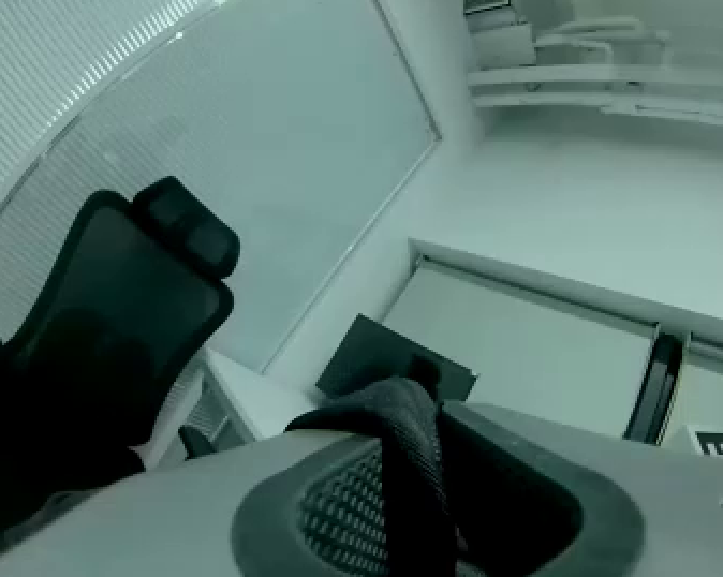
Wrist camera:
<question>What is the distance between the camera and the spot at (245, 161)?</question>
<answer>Maybe 121 centimeters.</answer>
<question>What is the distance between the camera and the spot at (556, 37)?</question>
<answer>Maybe 141 centimeters.</answer>
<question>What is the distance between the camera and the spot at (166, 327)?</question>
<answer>Maybe 96 centimeters.</answer>
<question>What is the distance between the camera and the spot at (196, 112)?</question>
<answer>Maybe 103 centimeters.</answer>
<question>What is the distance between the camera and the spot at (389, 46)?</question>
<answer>Maybe 142 centimeters.</answer>
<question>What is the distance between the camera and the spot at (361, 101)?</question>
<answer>Maybe 145 centimeters.</answer>
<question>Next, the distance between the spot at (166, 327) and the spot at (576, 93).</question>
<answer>It comes to 232 centimeters.</answer>
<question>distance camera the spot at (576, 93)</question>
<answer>It's about 146 centimeters away.</answer>
